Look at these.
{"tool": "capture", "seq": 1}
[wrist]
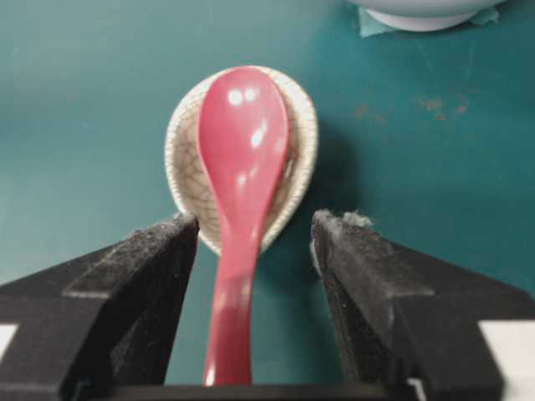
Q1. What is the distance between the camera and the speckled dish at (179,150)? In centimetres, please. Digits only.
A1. 21.7

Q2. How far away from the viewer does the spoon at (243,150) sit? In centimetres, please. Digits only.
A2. 21.8

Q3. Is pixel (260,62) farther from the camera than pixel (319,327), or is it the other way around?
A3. pixel (260,62)

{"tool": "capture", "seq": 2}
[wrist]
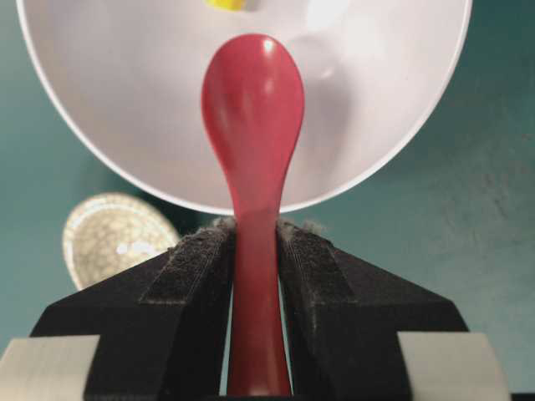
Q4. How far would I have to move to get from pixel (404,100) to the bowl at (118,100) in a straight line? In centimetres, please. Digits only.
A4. 10.4

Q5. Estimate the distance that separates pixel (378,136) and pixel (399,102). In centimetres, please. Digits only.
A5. 1.4

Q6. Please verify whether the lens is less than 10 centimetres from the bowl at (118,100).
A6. No

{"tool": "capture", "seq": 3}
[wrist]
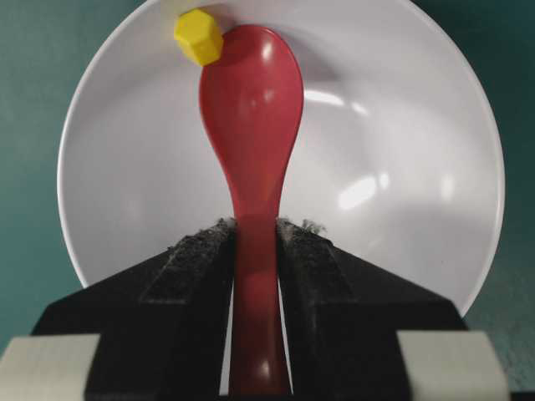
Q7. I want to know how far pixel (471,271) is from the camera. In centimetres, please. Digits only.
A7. 19.4

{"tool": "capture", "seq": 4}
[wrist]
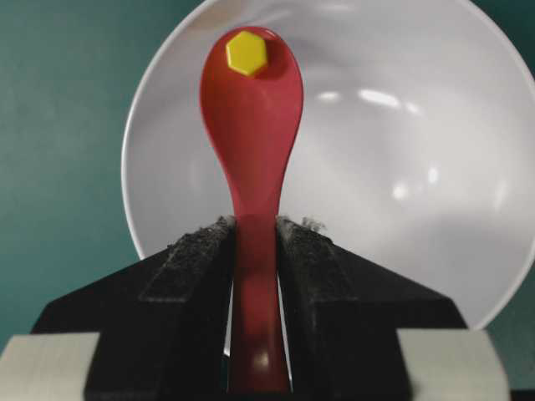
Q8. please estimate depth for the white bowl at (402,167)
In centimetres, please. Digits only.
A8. 23.8

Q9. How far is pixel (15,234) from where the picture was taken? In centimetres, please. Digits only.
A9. 28.2

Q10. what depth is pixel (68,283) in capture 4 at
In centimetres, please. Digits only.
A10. 28.1

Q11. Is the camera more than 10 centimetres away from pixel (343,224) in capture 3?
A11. Yes

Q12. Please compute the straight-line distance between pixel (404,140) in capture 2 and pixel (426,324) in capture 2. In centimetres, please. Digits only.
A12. 11.5

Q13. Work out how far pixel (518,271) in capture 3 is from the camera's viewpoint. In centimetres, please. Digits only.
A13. 23.9

